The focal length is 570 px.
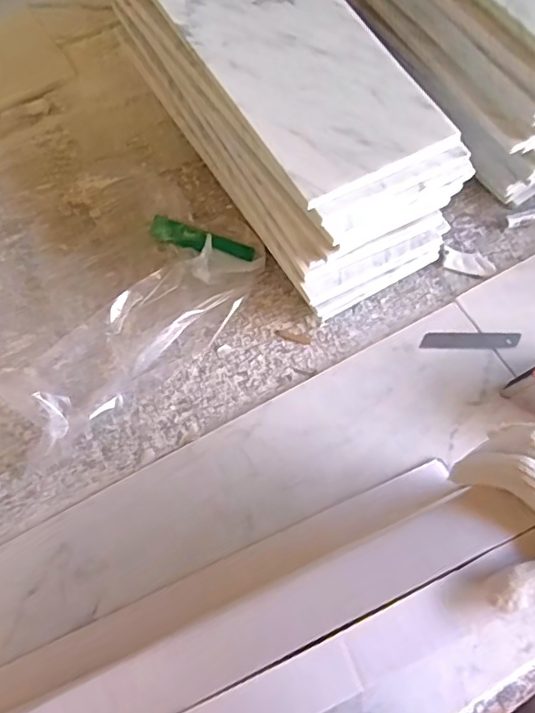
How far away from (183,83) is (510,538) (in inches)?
20.40

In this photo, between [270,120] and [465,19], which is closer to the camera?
[270,120]

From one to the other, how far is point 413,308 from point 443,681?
35.0 cm

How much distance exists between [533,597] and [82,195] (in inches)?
22.95

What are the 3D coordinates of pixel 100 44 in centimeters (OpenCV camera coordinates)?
(-22.3, -41.5, 74.6)

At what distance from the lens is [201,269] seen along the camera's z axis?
1.864 feet

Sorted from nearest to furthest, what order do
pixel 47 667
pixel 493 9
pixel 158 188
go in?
pixel 47 667 → pixel 493 9 → pixel 158 188

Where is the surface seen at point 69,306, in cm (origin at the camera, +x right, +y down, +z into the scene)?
(-21.1, -5.3, 59.4)

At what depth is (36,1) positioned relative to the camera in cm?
76.5

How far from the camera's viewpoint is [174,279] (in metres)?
0.596

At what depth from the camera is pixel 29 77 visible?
0.718 metres

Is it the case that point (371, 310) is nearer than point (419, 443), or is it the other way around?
point (419, 443)

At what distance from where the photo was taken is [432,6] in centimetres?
58.1

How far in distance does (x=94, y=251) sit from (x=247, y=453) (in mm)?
285

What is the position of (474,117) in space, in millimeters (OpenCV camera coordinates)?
(210, -245, 607)

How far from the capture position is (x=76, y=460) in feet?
1.755

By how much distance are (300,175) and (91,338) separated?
0.266 meters

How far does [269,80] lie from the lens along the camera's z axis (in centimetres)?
50.6

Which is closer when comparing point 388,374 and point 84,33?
point 388,374

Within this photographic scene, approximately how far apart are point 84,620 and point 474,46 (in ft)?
2.083

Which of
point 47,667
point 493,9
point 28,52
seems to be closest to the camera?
point 47,667

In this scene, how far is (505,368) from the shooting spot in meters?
0.593

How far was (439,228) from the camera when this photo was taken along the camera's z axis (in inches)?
23.10
